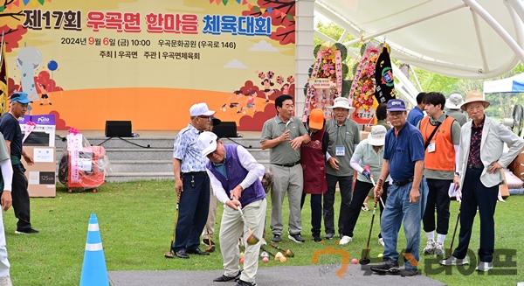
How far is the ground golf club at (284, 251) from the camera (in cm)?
945.3
